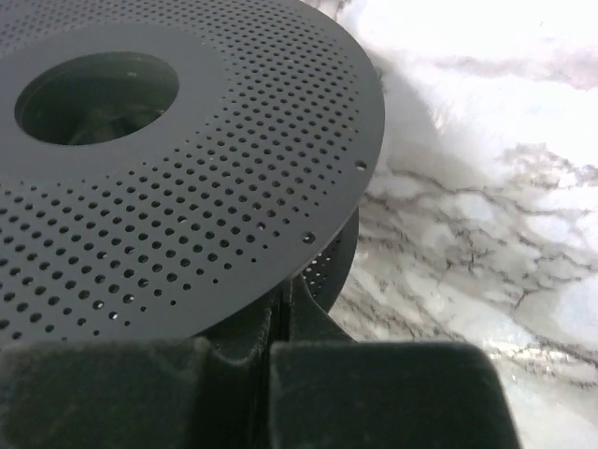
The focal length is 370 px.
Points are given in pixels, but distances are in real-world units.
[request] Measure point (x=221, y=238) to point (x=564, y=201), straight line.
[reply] about 6.9 in
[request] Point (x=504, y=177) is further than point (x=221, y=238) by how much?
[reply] about 3.3 in
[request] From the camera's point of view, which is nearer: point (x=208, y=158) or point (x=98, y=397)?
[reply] point (x=98, y=397)
